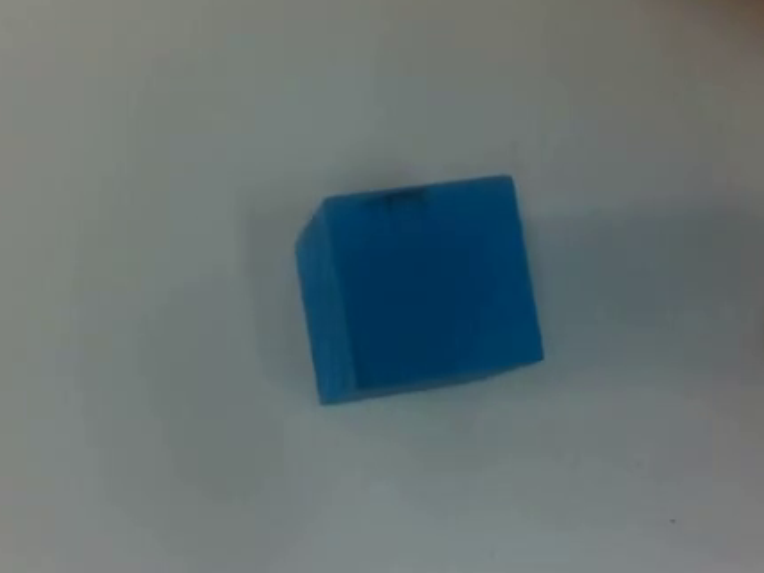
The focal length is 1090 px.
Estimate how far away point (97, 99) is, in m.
0.31
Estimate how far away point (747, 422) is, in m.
0.34
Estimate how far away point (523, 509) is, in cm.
32.0
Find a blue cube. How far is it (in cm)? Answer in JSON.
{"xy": [416, 295], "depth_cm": 27.2}
